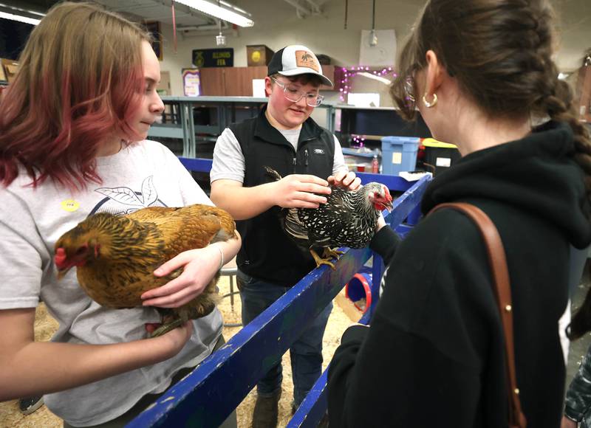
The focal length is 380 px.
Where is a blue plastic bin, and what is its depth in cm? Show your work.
Pixel: (399, 154)
Edge pixels: (383, 173), (413, 136)
Span in the image = sqrt((413 - 383)**2 + (173 - 136)**2) = 48 px
Real span ~ 38.7 cm
Depth = focal length * real span / span in the image = 380 * 38.7 / 48 = 306.4 cm
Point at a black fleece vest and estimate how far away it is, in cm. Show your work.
Pixel: (266, 226)
Edge pixels: (264, 109), (269, 282)
Span in the image = sqrt((269 - 264)**2 + (282 - 109)**2) = 173 px
Real span ~ 60.4 cm
Depth = focal length * real span / span in the image = 380 * 60.4 / 173 = 132.7 cm
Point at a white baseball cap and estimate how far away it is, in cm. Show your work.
Pixel: (296, 63)
Edge pixels: (271, 57), (332, 82)
Span in the image = sqrt((332 - 271)**2 + (82 - 57)**2) = 66 px
Real span ~ 21.3 cm
Depth = focal length * real span / span in the image = 380 * 21.3 / 66 = 122.6 cm
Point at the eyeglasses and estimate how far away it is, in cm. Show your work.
Pixel: (299, 94)
Edge pixels: (271, 78), (321, 103)
Span in the image = sqrt((321 - 271)**2 + (103 - 78)**2) = 56 px
Real span ~ 18.6 cm
Depth = focal length * real span / span in the image = 380 * 18.6 / 56 = 126.2 cm
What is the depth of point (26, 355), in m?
0.669
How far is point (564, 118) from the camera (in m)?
0.642
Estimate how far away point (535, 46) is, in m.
0.637
